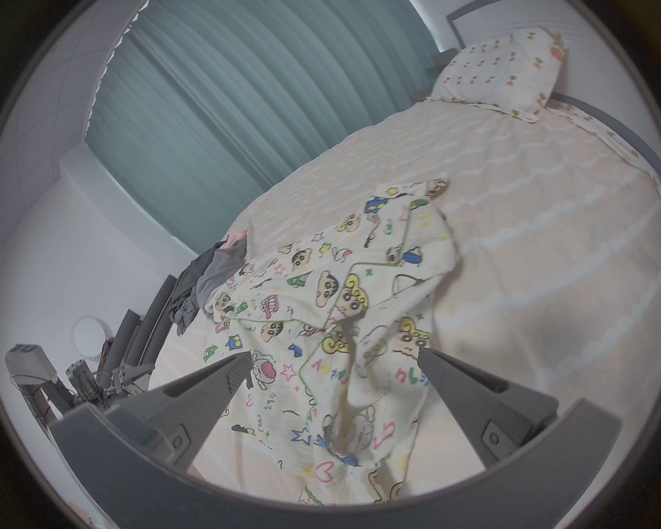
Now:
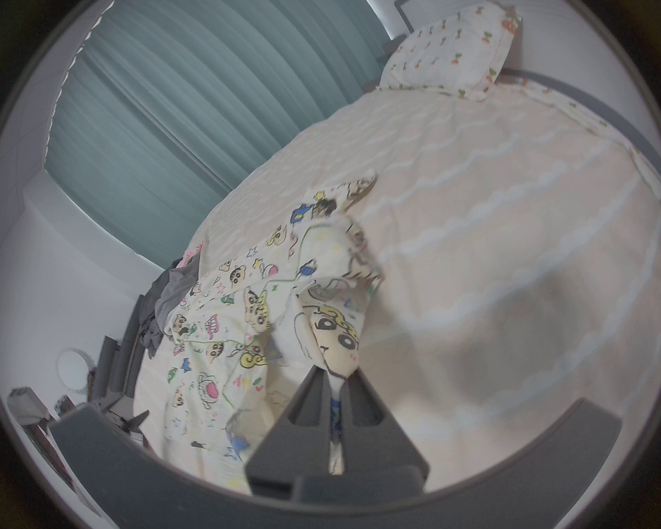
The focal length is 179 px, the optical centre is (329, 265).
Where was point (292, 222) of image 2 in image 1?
[366, 212]
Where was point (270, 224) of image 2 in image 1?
[335, 213]
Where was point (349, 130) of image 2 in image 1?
[408, 135]
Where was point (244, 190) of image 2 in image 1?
[292, 184]
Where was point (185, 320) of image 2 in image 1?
[230, 299]
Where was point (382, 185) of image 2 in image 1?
[456, 188]
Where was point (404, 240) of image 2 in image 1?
[485, 235]
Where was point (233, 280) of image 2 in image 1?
[296, 262]
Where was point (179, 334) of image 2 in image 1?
[223, 311]
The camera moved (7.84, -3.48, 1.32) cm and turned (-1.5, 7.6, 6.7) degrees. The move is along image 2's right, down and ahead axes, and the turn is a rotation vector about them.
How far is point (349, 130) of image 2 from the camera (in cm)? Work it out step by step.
In image 1: (408, 135)
Lens distortion: too large to triangulate
Depth by eye ≈ 47.9 cm
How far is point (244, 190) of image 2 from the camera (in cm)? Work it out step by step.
In image 1: (292, 184)
Lens distortion: too large to triangulate
Depth by eye ≈ 85.3 cm
